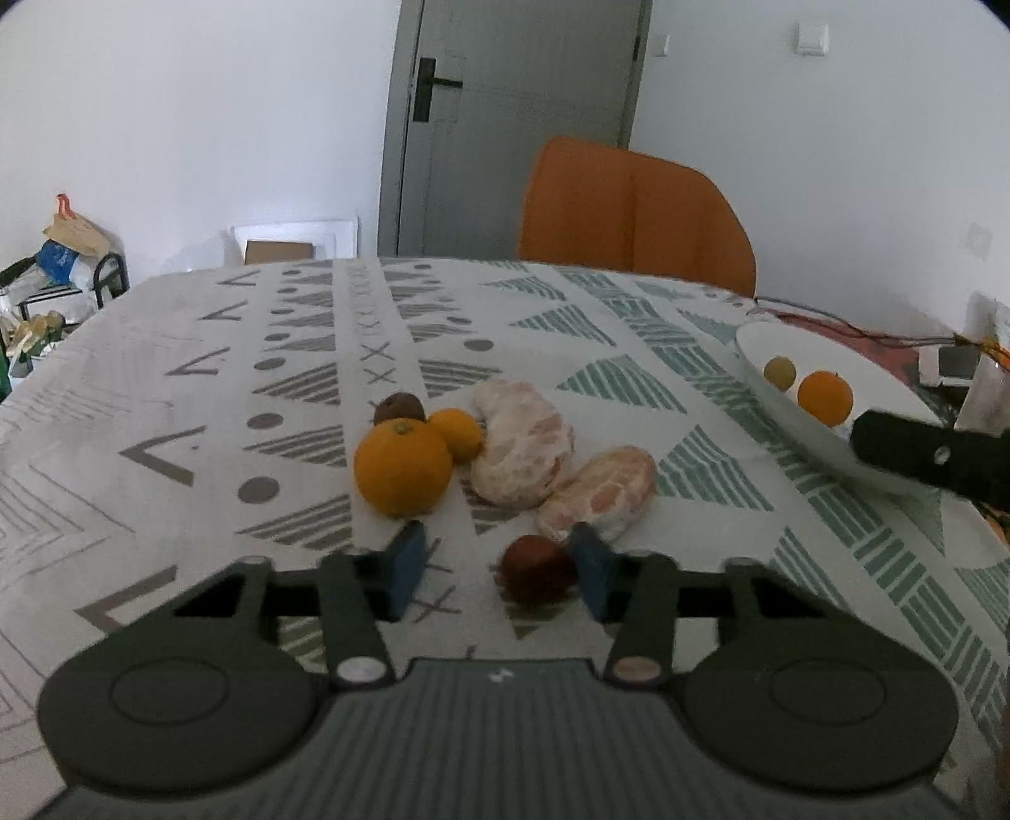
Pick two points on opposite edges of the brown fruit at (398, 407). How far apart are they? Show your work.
True size ≈ 2.2 cm
Endpoints: (375, 410), (422, 405)
Apparent size = sqrt((422 - 375)^2 + (410 - 405)^2) = 47 px
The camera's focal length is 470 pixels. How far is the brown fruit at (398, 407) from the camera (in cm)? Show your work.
Distance = focal length * true size / apparent size = 470 * 2.2 / 47 = 22.0 cm
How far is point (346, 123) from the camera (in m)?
1.27
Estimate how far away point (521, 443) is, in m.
0.20
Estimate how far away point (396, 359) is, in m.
0.27
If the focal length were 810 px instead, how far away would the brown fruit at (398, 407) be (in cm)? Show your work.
Distance = focal length * true size / apparent size = 810 * 2.2 / 47 = 37.9 cm
